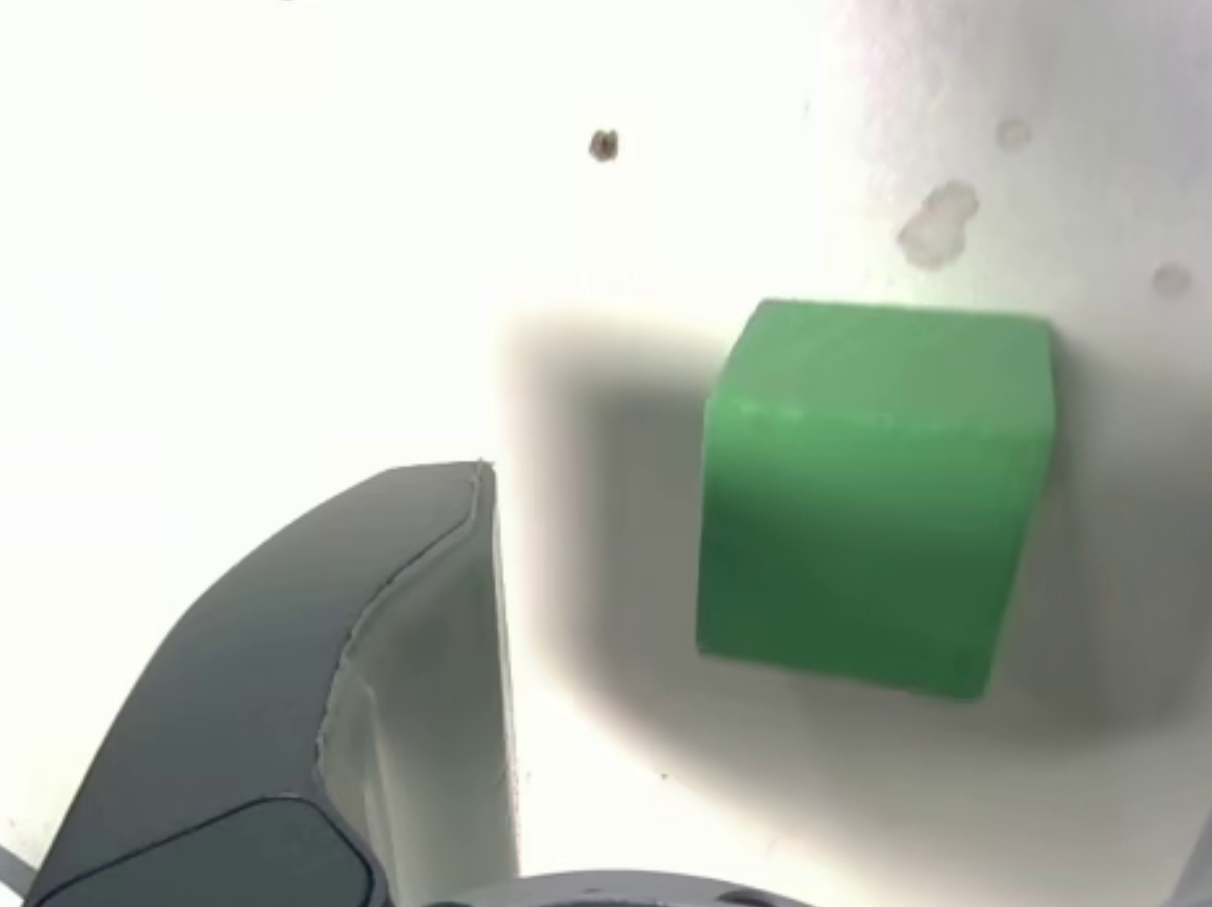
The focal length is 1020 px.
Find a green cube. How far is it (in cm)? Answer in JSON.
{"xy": [869, 496], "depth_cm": 12.4}
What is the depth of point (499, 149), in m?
0.160
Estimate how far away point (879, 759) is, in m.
0.192
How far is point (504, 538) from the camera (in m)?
0.201
